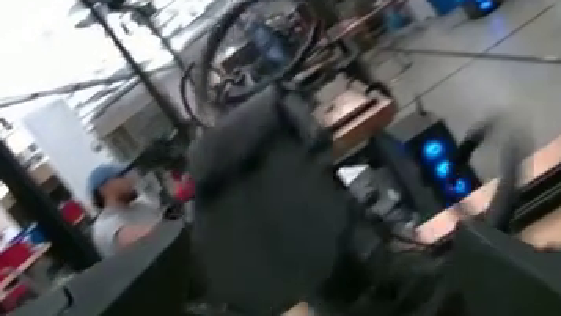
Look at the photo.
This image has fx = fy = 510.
Input: Depth of point (124, 142) from the viewer?
a. 16.2 ft
b. 40.2 ft
c. 25.6 ft
Output: a. 16.2 ft
Input: Need depth of point (109, 106) from the camera.
a. 9.1 ft
b. 16.1 ft
c. 5.2 ft
d. 28.4 ft
Output: b. 16.1 ft
Input: Say which is nearer to the lens: point (450, 172) or point (454, 101).
a. point (450, 172)
b. point (454, 101)
Output: a. point (450, 172)
Input: Length of the straight line joining point (109, 106) and point (505, 62)?
a. 4.6 ft
b. 7.3 ft
c. 11.7 ft
Output: c. 11.7 ft
Input: I need to know if point (539, 54) is closer than 6.6 ft to the camera.
a. Yes
b. No
Output: b. No
Input: Which is farther out, point (344, 104) or point (505, 62)?
a. point (344, 104)
b. point (505, 62)
Output: b. point (505, 62)
